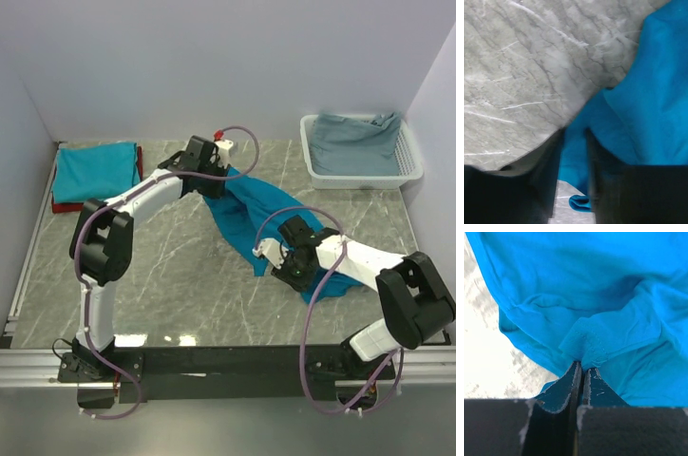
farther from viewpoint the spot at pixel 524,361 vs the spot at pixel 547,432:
the spot at pixel 524,361
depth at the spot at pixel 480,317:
9 in
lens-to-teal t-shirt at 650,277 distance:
9 in
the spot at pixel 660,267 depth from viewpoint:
8 in
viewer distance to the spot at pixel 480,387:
9 in
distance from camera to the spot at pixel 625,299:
9 in
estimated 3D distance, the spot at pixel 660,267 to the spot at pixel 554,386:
7 in
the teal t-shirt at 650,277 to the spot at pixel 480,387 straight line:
8 in
